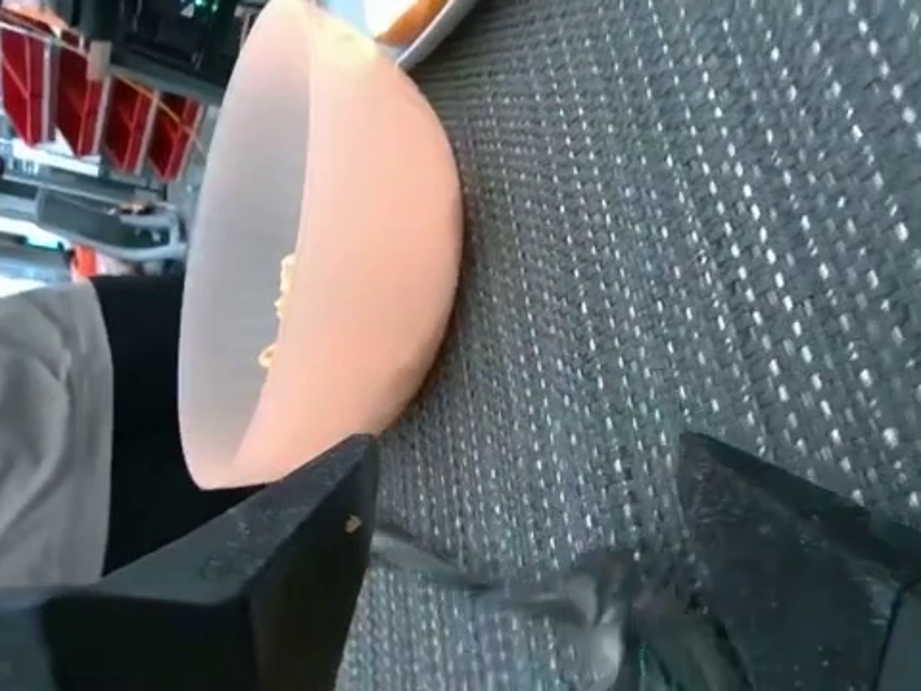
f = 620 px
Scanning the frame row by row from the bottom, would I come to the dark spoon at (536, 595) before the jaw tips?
yes
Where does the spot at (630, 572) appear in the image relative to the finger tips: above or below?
below
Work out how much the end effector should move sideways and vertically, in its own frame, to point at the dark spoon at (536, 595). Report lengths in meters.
right: 0.006; down: 0.062
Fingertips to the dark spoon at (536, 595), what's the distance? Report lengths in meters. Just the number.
0.071
